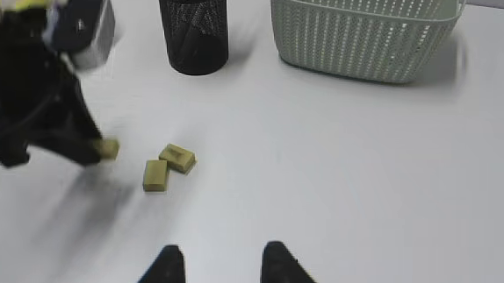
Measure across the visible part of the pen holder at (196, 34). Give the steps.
Physical span ≈ 7.1 cm
Opposite edges: (164, 35), (227, 35)
Span in pixels = 227 − 164 = 63 px
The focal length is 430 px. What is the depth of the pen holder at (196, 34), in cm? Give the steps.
Distance = focal length × physical span ÷ span in pixels = 430 × 7.1 ÷ 63 = 48.5 cm
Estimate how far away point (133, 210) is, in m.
0.39
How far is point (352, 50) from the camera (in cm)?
45.1
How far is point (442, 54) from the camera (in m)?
0.51
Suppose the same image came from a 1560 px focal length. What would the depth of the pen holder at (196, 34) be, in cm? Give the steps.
Distance = focal length × physical span ÷ span in pixels = 1560 × 7.1 ÷ 63 = 175.8 cm
